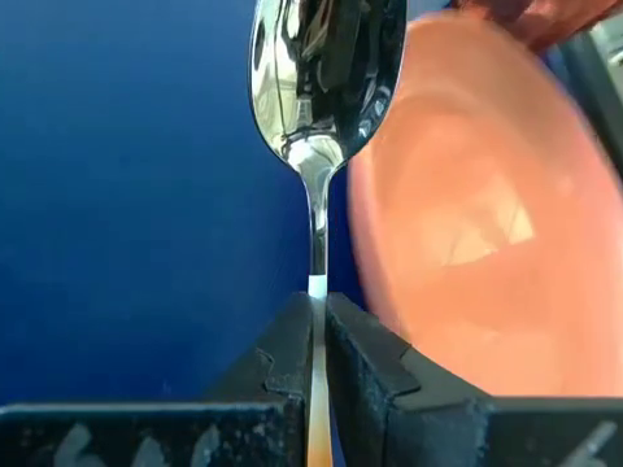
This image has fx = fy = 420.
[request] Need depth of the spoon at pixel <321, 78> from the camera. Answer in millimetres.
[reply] 104 mm.
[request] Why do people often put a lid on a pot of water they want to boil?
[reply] The lid traps heat and steam, so the water boils sooner.
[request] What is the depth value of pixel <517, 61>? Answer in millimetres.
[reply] 285 mm.
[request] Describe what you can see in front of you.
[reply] My dark gripper fingers are closed around the handle of a shiny metal spoon, which has a pale section toward its lower end. Behind it is a deep blue surface, with a blurry orange-pink dish on the right. Something reddish is partly visible at the top right.
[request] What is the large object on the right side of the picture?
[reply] An orange-pink bowl or dish
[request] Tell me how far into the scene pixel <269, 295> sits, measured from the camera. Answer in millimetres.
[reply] 165 mm.
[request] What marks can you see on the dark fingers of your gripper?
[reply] They have pale, whitish scuffs and specks on their dark surface.
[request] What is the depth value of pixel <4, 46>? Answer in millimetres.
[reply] 136 mm.
